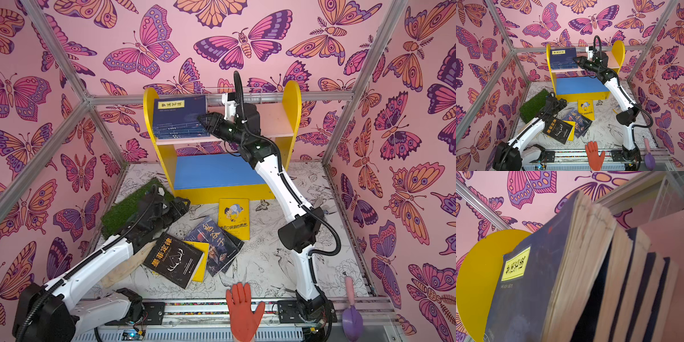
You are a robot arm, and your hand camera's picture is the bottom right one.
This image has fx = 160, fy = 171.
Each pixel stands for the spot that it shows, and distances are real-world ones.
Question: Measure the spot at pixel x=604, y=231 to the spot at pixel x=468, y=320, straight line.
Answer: Around 21.3 centimetres, point to point.

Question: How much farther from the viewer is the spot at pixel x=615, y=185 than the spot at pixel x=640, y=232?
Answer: by 21.1 centimetres

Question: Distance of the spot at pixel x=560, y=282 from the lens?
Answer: Roughly 8.7 centimetres from the viewpoint.

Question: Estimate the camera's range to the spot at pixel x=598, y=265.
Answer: Roughly 9.6 centimetres.

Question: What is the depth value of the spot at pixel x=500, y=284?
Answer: The depth is 20.7 centimetres.

